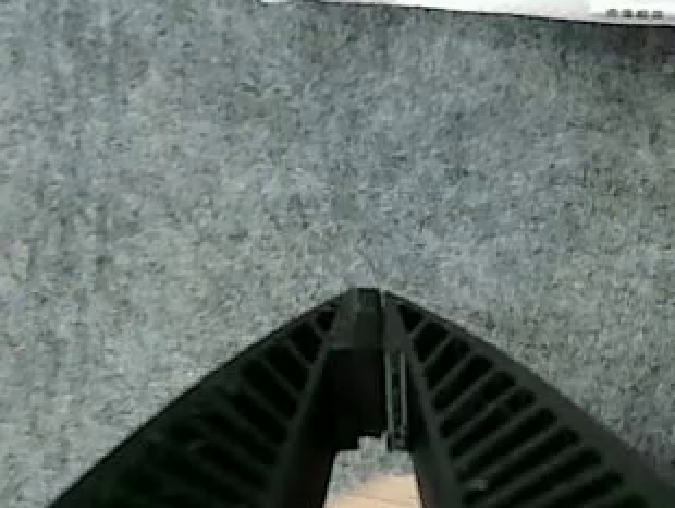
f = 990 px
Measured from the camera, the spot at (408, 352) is 0.12 metres away.
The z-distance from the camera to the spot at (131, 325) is 0.20 metres.
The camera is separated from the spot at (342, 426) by 0.12 metres.
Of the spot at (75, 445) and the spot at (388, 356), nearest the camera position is the spot at (388, 356).
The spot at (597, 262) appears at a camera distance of 0.18 metres.
